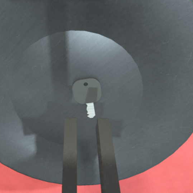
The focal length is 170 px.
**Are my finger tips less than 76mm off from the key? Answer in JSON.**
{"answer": true}

